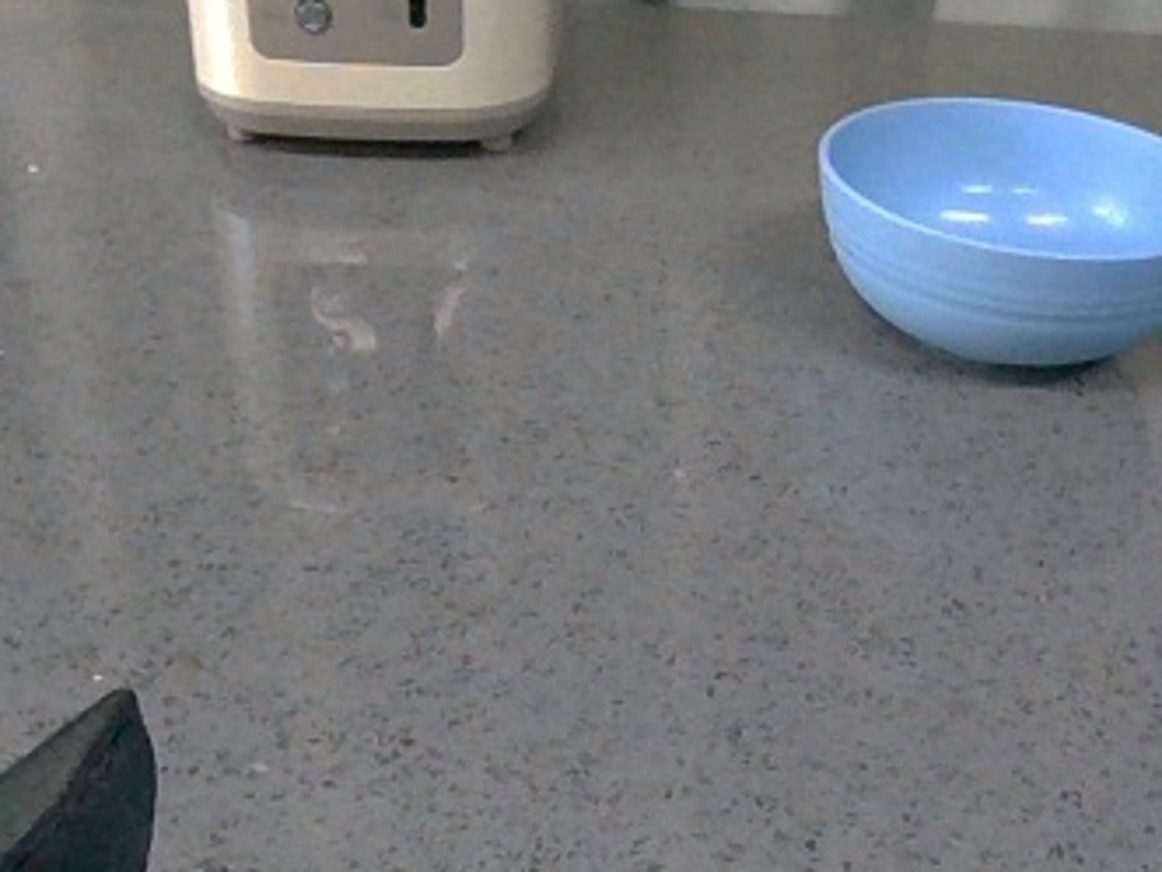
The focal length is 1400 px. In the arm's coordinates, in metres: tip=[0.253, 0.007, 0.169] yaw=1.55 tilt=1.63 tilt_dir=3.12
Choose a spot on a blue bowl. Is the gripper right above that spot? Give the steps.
Blue bowl: at (967, 257)
Spot straight below the gripper: below the image
Error right in the image: about 0.102 m
Error up in the image: about 0.299 m
Image right, in the arm's axes = (cos(yaw), sin(yaw)) = (cos(1.55), sin(1.55)) = (0.021, 1.000)
Image up, in the arm's axes = (-sin(yaw), cos(yaw)) = (-1.000, 0.021)
Move = error right * image right + error up * image up = 0.102 * (0.021, 1.000) + 0.299 * (-1.000, 0.021) = (-0.297, 0.108) m
Goal = tip + move = (0.253, 0.007) + (-0.297, 0.108) = (-0.044, 0.115) m
Length of the move = sqrt((-0.297)^2 + 0.108^2) = 0.316 m
Lined up (within 0.02 m)? 0.316 >= 0.02, so no
